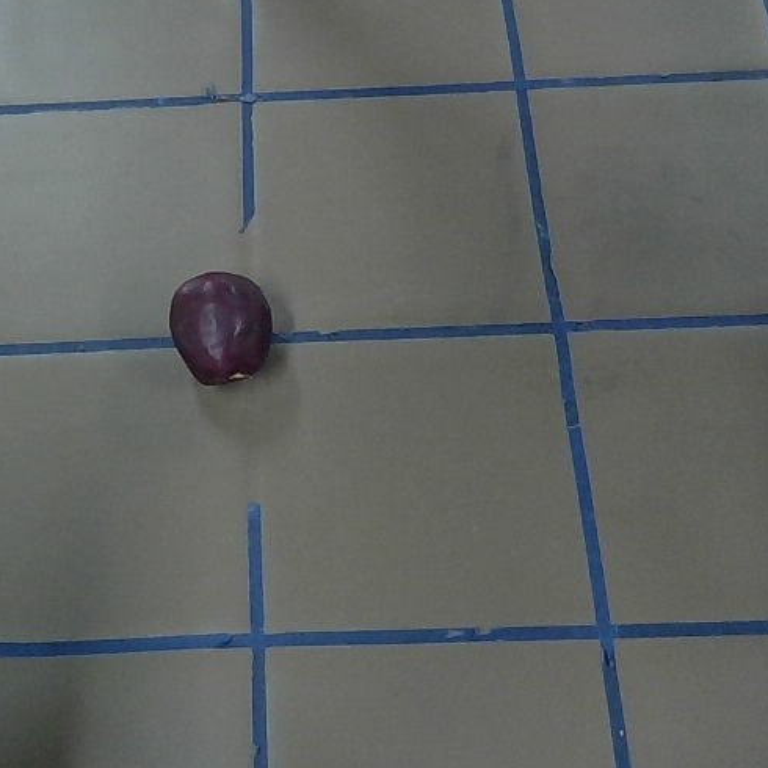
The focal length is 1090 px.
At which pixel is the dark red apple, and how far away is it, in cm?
(220, 323), 81.6 cm
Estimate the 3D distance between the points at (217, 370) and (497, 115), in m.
0.356
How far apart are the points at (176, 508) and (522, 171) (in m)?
0.415
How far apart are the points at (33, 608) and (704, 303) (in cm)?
57.4
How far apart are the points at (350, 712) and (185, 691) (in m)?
0.116
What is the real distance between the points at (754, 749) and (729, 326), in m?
0.318
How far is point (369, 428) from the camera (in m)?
0.848
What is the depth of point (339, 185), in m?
0.942
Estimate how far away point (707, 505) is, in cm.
80.7
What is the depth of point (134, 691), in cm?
77.4
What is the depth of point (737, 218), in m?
0.905
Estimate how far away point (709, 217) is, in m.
0.906
